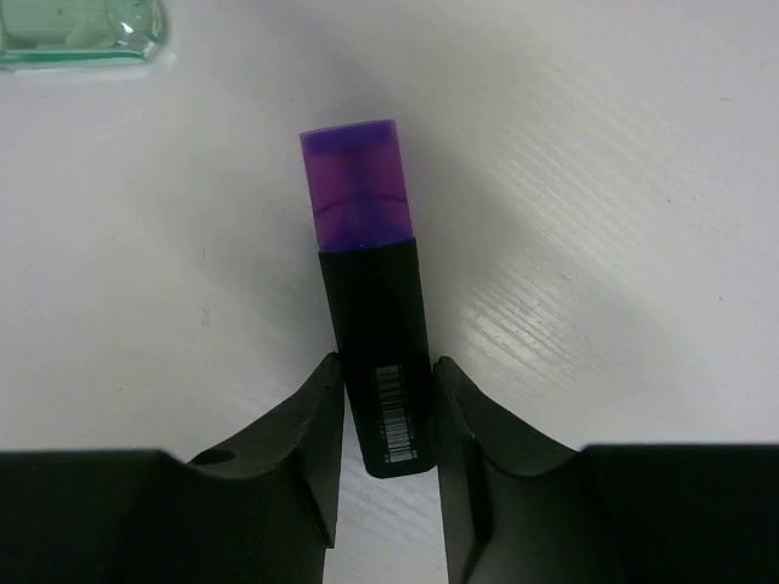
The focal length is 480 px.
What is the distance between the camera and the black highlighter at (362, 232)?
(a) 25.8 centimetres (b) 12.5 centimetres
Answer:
(b)
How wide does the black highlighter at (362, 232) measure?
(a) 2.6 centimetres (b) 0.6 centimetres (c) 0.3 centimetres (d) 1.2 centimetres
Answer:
(a)
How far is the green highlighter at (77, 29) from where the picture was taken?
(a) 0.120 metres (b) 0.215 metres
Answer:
(a)
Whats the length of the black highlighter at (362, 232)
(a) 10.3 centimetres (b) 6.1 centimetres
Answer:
(a)
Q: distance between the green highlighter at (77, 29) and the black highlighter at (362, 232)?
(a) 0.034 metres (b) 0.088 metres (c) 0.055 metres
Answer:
(b)
